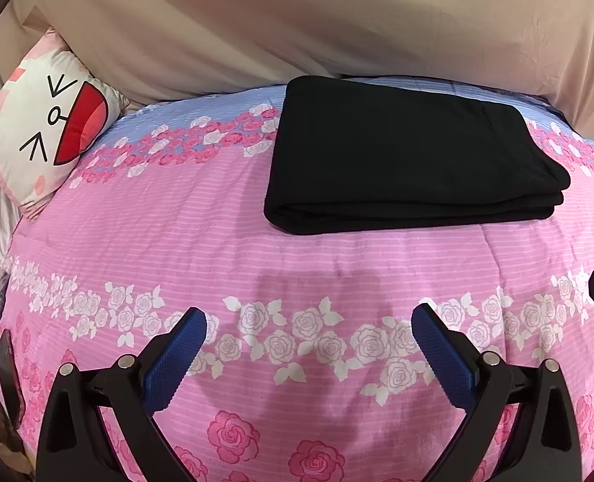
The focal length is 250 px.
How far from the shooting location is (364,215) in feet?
0.614

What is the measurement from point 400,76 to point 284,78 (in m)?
0.204

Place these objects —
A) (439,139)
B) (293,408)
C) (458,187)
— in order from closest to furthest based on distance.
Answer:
(293,408) → (458,187) → (439,139)

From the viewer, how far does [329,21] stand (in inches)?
9.37

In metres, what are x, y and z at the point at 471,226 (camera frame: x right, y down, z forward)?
(0.160, -0.012, 0.191)

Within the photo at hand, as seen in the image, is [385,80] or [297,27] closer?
[297,27]

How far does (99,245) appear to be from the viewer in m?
0.239

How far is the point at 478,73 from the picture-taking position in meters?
0.268

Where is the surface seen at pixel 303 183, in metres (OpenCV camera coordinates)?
(0.005, -0.043, 0.186)

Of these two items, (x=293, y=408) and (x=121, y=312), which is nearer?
(x=293, y=408)

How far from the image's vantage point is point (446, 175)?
0.178m

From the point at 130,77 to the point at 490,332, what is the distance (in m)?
0.667

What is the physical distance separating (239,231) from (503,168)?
0.256 metres

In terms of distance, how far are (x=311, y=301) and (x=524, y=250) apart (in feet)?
0.680

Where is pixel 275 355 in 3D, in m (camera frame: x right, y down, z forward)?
(-0.015, 0.078, 0.158)

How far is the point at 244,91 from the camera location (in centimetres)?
39.8

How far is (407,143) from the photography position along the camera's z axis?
0.201 meters

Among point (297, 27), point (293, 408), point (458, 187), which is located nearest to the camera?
point (293, 408)

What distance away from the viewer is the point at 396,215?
18.5cm

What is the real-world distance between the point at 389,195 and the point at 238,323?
14.5 centimetres

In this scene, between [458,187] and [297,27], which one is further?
[297,27]

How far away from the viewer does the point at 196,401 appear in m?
0.142

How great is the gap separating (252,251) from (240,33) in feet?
1.096
